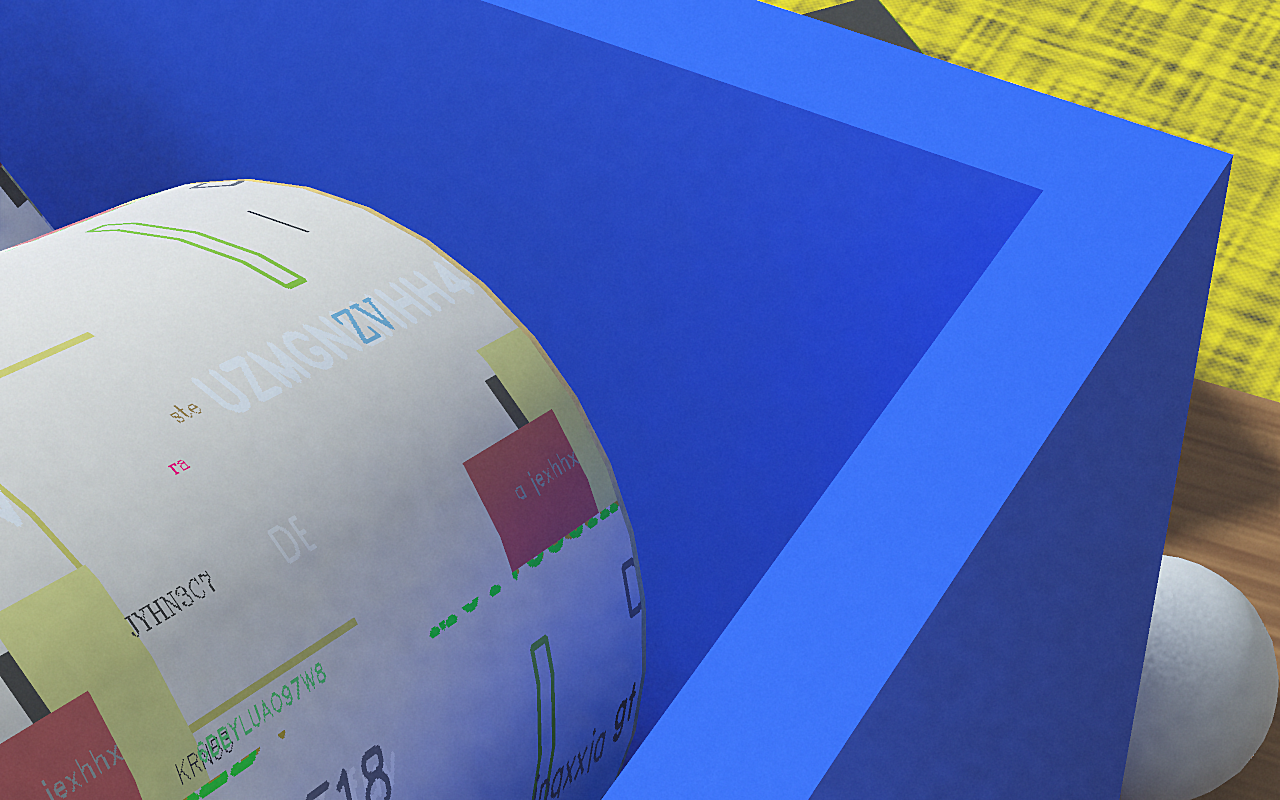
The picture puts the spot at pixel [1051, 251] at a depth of 24.8 cm.
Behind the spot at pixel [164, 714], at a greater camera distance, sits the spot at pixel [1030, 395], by 4.2 cm.
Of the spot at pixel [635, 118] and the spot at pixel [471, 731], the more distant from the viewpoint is the spot at pixel [635, 118].
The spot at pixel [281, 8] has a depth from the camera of 29.2 cm.
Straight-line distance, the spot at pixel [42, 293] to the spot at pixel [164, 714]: 4.3 cm.
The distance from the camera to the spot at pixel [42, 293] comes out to 22.1 cm.
